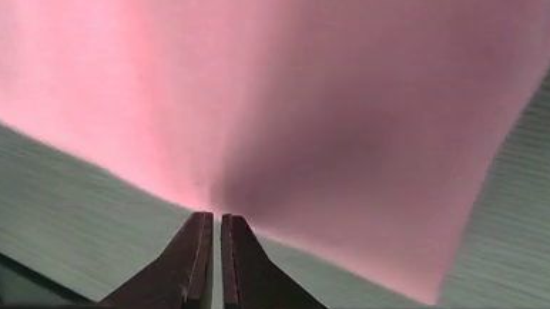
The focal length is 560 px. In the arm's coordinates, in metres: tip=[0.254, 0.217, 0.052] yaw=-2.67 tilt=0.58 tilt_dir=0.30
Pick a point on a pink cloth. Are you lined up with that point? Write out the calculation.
Pink cloth: pixel (294, 22)
Going straight down, the gripper lands at: (236, 196)
Error right in the image ≈ 0.009 m
Error up in the image ≈ 0.055 m
Image right, in the arm's axes = (cos(yaw), sin(yaw)) = (cos(-2.67), sin(-2.67)) = (-0.891, -0.454)
Image up, in the arm's axes = (-sin(yaw), cos(yaw)) = (0.454, -0.891)
Move = error right * image right + error up * image up = 0.009 * (-0.891, -0.454) + 0.055 * (0.454, -0.891) = (0.017, -0.053) m
New position = tip + move = (0.254, 0.217) + (0.017, -0.053) = (0.271, 0.164) m
Distance to move = sqrt(0.017^2 + (-0.053)^2) = 0.056 m
Lined up (within 0.02 m)? 0.056 >= 0.02, so no
